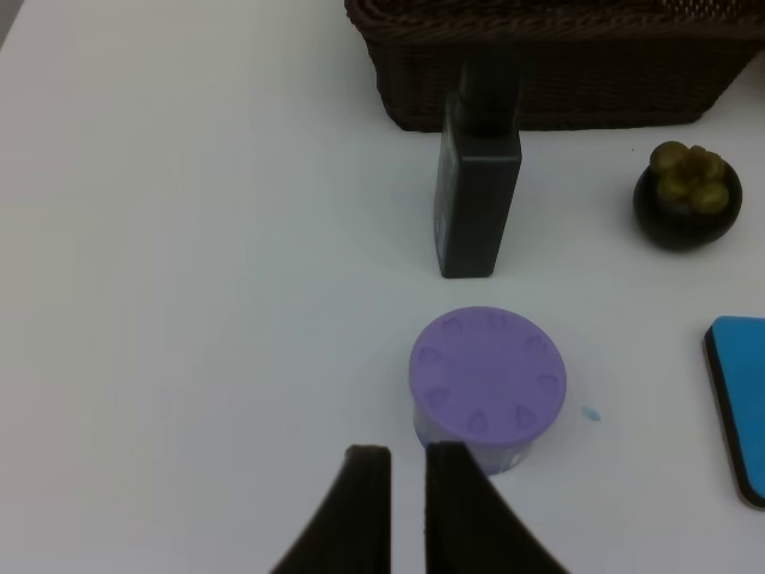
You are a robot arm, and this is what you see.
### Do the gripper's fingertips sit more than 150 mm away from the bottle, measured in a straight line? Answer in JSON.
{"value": true}

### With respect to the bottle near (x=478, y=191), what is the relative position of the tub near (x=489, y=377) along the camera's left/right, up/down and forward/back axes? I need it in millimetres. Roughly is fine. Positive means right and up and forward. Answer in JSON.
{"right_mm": 1, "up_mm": -94, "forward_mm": -34}

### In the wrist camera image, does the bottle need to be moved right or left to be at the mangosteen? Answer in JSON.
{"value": "right"}

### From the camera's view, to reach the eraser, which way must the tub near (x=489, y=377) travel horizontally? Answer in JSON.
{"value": "right"}

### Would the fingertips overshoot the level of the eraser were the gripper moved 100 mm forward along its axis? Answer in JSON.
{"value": false}

